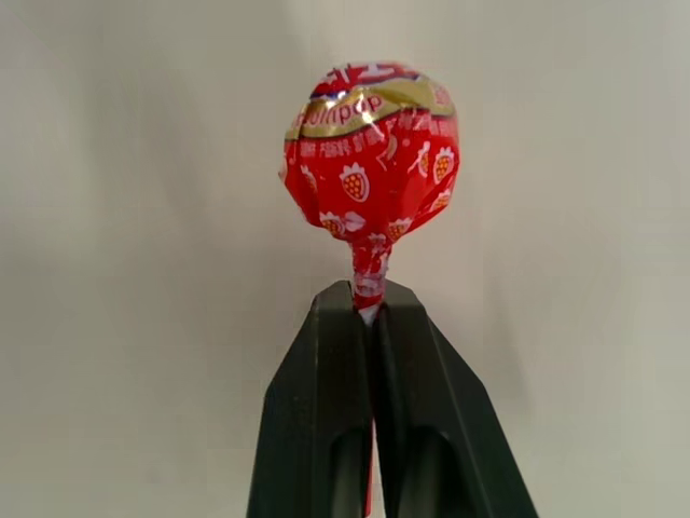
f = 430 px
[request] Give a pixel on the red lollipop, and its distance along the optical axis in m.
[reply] (372, 151), 0.066 m
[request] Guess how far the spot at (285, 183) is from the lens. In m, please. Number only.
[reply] 0.074
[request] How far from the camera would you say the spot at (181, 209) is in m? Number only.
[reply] 0.104
